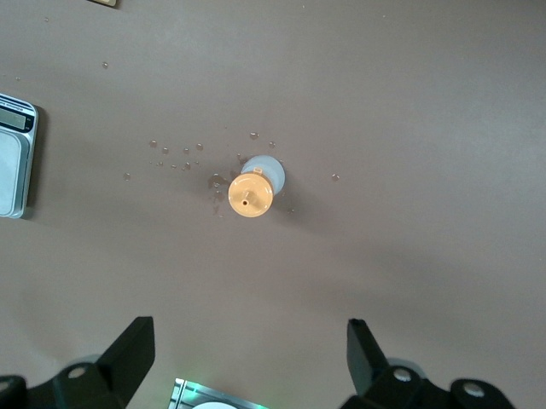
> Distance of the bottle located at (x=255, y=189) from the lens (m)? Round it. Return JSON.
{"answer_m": 0.38}
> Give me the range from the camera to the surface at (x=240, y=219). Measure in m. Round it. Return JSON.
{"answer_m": 0.56}
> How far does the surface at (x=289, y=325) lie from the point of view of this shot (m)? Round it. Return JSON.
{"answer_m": 0.60}
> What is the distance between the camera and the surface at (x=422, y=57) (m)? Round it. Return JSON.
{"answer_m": 0.49}
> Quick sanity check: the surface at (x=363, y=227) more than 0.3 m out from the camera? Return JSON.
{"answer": true}
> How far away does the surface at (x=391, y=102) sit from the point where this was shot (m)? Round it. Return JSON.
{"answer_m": 0.50}
